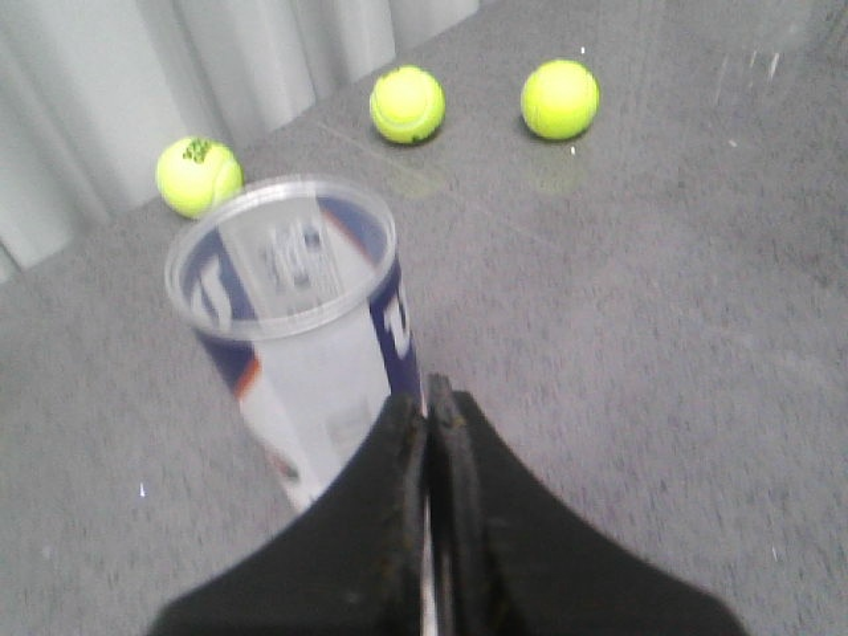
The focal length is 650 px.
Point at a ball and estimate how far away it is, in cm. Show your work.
Pixel: (561, 93)
Edge pixels: (560, 60), (560, 139)
Size in pixels = 139 − 60 = 79 px
Actual size ≈ 6.5 cm
Depth = focal length × actual size / size in pixels = 650 × 6.5 / 79 = 53.5 cm
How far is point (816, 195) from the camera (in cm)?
49.8
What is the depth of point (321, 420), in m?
0.220
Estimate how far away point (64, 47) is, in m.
0.492
